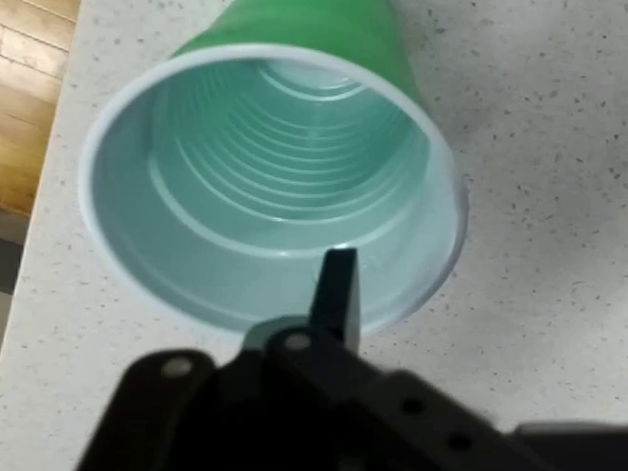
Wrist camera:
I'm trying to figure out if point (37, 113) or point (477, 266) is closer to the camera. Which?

point (477, 266)

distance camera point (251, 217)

224 mm

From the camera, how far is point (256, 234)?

221 mm

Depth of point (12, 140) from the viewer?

1387 mm

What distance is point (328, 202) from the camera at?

229 mm

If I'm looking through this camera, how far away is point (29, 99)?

1326 mm

